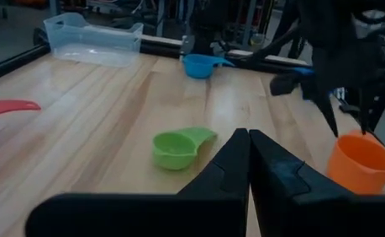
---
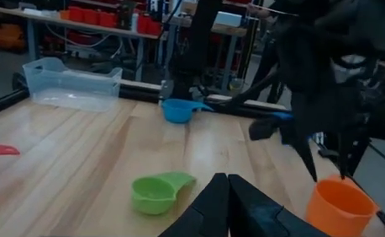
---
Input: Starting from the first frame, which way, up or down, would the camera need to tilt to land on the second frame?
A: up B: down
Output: A
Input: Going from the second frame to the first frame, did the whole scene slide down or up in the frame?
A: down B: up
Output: B
